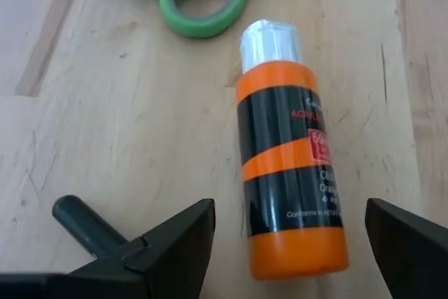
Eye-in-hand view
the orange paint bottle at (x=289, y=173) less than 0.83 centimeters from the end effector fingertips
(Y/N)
N

